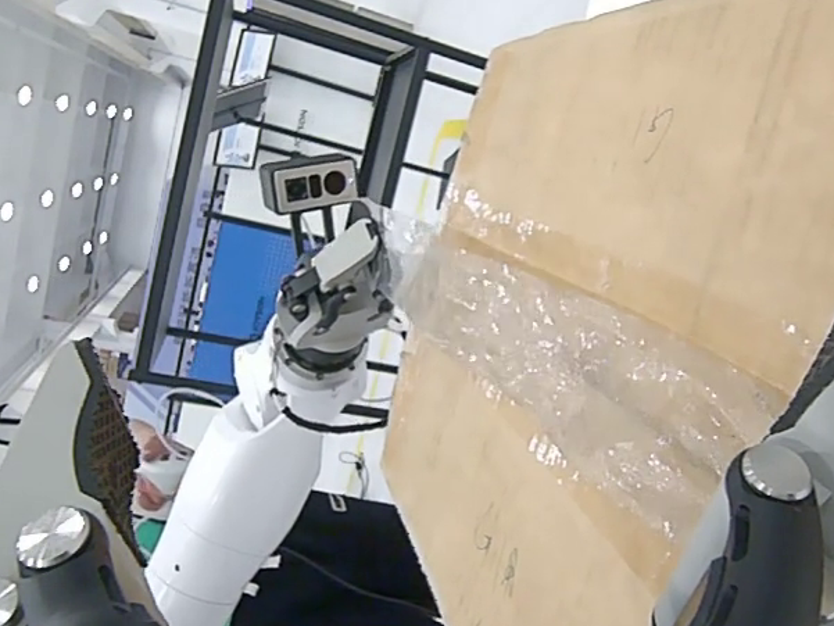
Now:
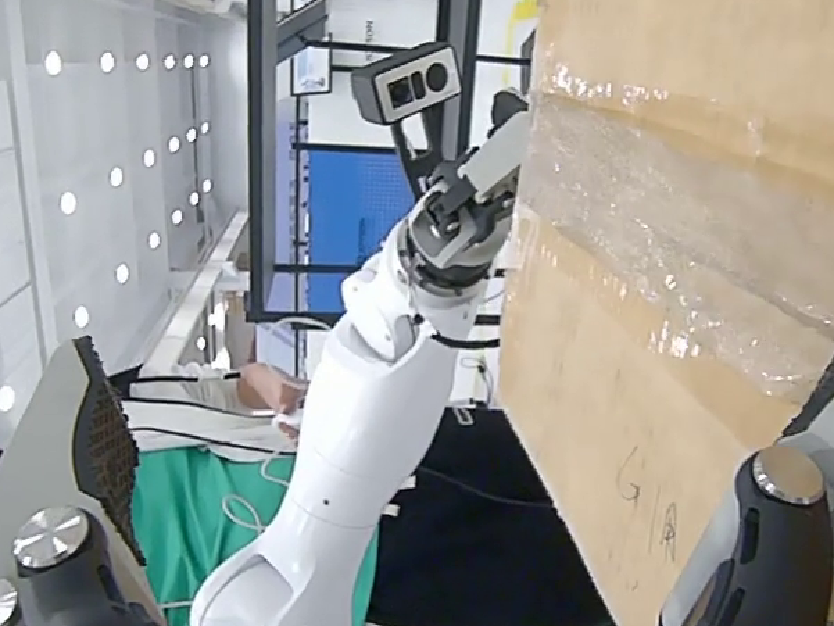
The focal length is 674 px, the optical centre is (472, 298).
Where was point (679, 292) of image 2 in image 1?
[537, 390]
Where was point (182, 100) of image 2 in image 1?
[95, 148]
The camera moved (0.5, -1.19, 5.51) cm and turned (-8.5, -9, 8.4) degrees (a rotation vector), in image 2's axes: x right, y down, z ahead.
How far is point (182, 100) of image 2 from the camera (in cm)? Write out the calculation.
Match in image 1: (95, 148)
Lens distortion: small
Without the rotation = (95, 148) rotated by (8.5, 9, -8.4) degrees = (189, 103)
Disparity in x = 189 - 182 = 7 px, too small to triangulate
Estimated depth ≈ 551.3 cm
